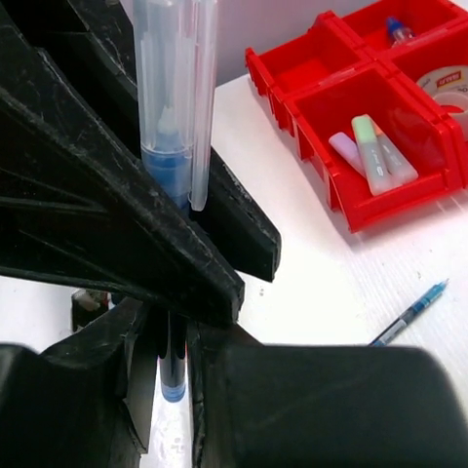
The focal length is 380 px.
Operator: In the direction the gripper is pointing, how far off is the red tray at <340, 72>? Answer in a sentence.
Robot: The forward offset of the red tray at <340, 72> from the gripper's fingertips along the gripper's axis is 0.368 m.
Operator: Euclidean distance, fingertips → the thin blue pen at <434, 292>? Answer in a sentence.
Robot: The gap between the jaw tips and the thin blue pen at <434, 292> is about 0.329 m.
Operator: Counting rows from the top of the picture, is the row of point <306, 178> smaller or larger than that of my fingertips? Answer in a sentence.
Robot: The row number is smaller for point <306, 178>.
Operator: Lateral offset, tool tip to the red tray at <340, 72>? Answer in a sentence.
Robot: Measured sideways from the fingers, the position of the red tray at <340, 72> is 0.190 m right.
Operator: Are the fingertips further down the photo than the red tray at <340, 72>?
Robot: Yes.
